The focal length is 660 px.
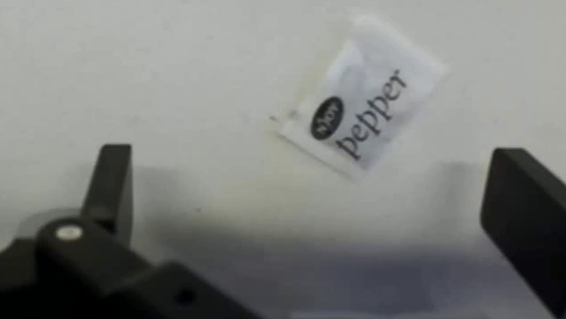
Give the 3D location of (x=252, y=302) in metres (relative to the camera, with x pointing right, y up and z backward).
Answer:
(-0.010, -0.042, -0.200)

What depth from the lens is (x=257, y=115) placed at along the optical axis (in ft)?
0.58

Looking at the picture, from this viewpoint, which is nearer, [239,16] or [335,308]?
[239,16]

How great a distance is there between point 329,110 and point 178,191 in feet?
0.15

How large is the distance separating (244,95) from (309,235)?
0.151 ft

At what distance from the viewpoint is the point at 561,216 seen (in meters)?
0.14

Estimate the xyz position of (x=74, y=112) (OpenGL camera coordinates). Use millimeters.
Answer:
(-56, 12, -172)

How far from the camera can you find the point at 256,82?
17.3cm

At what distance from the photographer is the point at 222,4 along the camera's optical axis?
0.16m

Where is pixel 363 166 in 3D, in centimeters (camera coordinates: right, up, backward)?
(2.1, -0.2, -18.5)

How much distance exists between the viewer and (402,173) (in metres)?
0.19

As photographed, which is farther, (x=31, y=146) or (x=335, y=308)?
(x=335, y=308)

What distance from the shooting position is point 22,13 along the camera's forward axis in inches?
6.28

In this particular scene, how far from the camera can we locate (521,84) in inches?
7.08

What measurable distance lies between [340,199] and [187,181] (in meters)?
0.04

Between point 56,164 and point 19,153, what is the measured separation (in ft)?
0.04

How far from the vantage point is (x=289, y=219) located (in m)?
0.19

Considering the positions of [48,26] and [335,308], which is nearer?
[48,26]

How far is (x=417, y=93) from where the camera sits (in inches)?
7.01

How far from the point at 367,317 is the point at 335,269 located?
19mm

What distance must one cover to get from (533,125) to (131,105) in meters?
0.11
